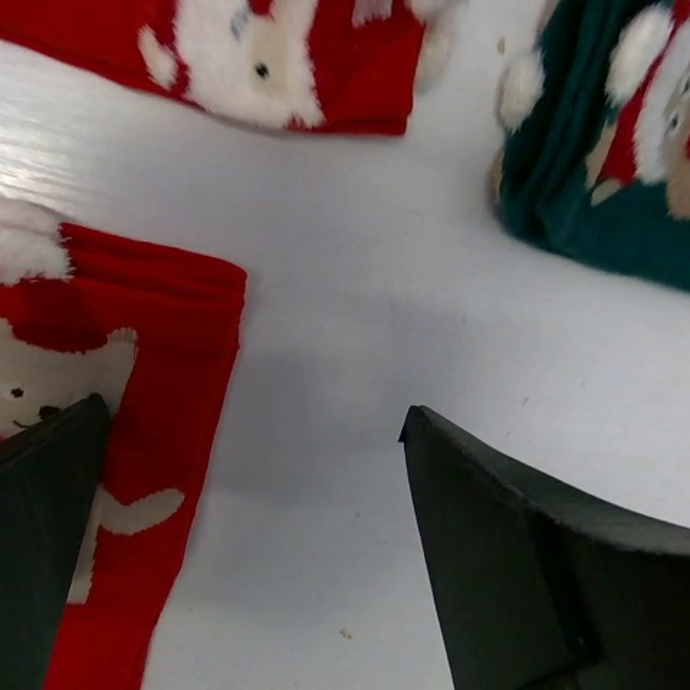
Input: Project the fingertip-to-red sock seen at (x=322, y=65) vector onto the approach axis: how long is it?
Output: Roughly 5.7 cm
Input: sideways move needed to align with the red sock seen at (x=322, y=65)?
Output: 1.6 cm to the right
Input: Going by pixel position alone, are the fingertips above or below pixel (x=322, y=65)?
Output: Below
